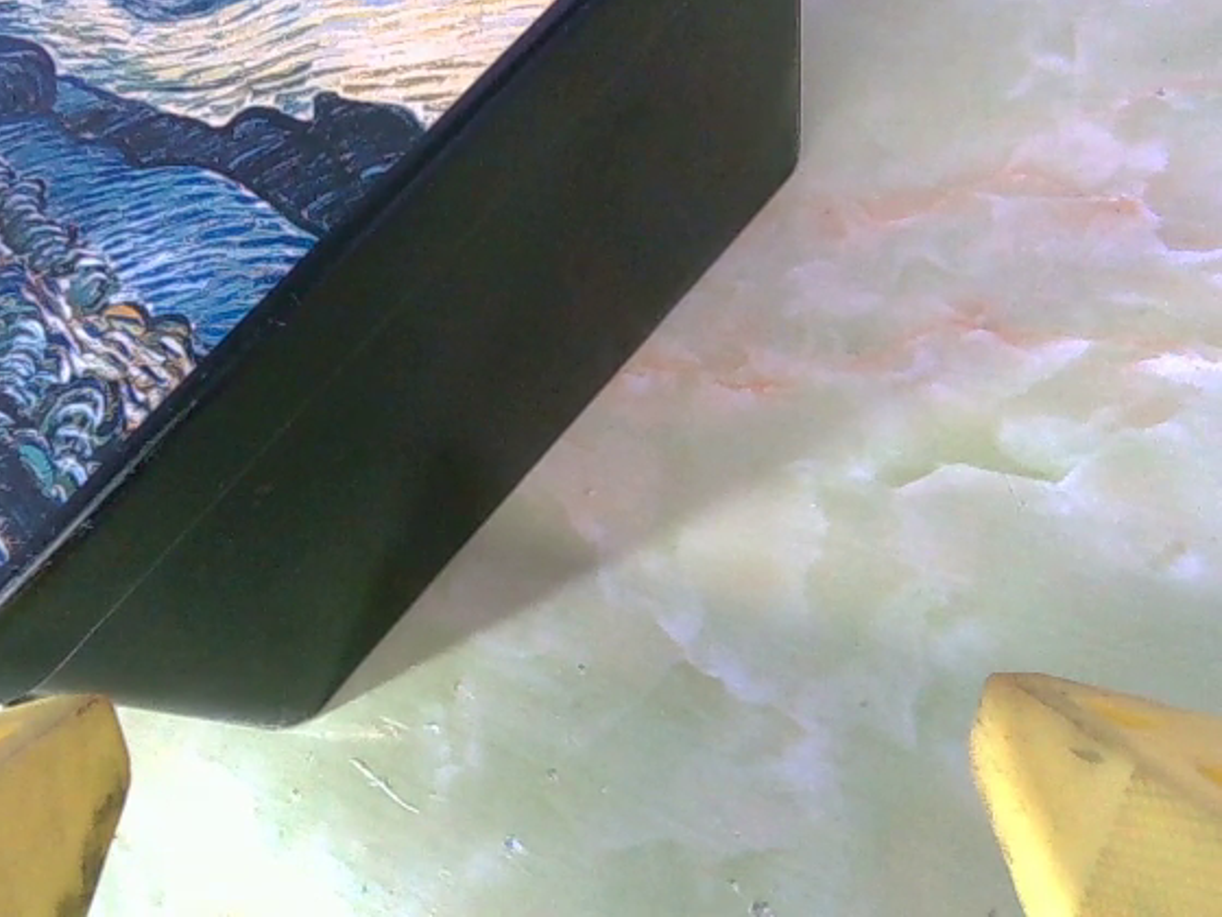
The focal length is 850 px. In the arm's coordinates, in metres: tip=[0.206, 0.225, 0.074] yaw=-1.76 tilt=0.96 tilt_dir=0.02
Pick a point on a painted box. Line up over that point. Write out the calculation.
Painted box: pixel (265, 195)
Where the gripper would land: (652, 769)
Error right in the image ≈ -0.026 m
Error up in the image ≈ 0.060 m
Image right, in the arm's axes = (cos(yaw), sin(yaw)) = (cos(-1.76), sin(-1.76)) = (-0.188, -0.982)
Image up, in the arm's axes = (-sin(yaw), cos(yaw)) = (0.982, -0.188)
Move = error right · image right + error up · image up = -0.026 · (-0.188, -0.982) + 0.060 · (0.982, -0.188) = (0.064, 0.014) m
Target = tip + move = (0.206, 0.225) + (0.064, 0.014) = (0.270, 0.239) m
Length of the move = √(0.064² + 0.014²) = 0.066 m
Already lined up (within 0.02 m)? 0.066 ≥ 0.02, so no
